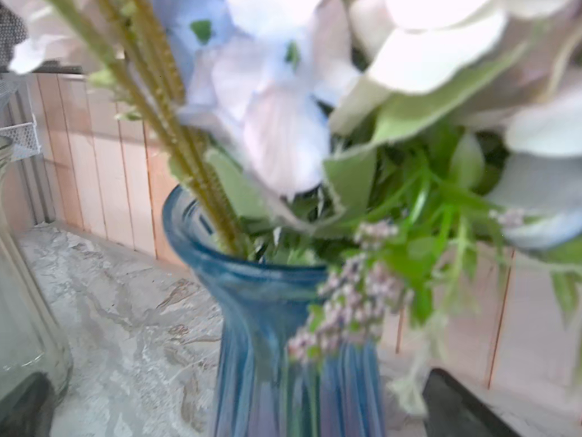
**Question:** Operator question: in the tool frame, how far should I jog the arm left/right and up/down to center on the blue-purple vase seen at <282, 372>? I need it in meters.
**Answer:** right 0.009m, down 0.026m

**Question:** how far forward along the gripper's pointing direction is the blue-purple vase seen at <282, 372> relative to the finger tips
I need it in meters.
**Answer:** approx. 0.027m

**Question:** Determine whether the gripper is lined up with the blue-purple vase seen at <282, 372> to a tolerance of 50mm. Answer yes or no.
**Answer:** yes

